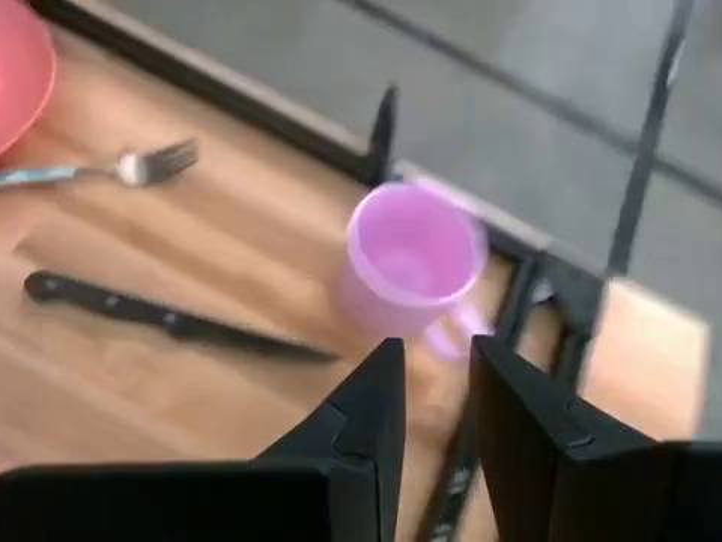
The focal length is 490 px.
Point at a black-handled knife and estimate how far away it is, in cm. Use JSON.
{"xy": [50, 286], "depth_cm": 32.3}
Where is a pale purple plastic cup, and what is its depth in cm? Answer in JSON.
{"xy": [417, 250], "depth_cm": 38.6}
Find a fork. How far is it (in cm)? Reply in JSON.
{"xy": [140, 170], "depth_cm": 37.6}
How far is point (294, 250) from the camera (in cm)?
38.4
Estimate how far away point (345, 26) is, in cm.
171.5
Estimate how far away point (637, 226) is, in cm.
167.0
